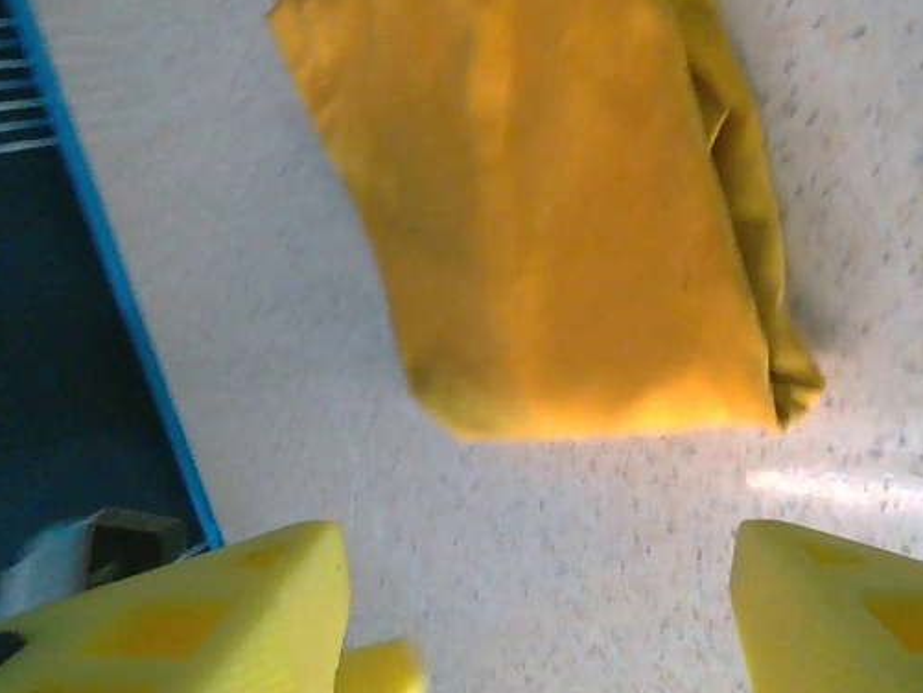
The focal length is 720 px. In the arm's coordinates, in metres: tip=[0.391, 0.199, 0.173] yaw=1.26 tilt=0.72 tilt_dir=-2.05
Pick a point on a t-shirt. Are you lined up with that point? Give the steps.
T-shirt: pixel (544, 152)
Where the gripper would land if lowered straight down: (900, 259)
Gap right in the image ≈ -0.102 m
Gap up in the image ≈ 0.025 m
Image right, in the arm's axes = (cos(yaw), sin(yaw)) = (cos(1.26), sin(1.26)) = (0.306, 0.952)
Image up, in the arm's axes = (-sin(yaw), cos(yaw)) = (-0.952, 0.306)
Move = gap right · image right + gap up · image up = -0.102 · (0.306, 0.952) + 0.025 · (-0.952, 0.306) = (-0.055, -0.089) m
Target = tip + move = (0.391, 0.199) + (-0.055, -0.089) = (0.336, 0.110) m
Length of the move = √((-0.055)² + (-0.089)²) = 0.105 m
Lined up (within 0.02 m)? 0.105 ≥ 0.02, so no
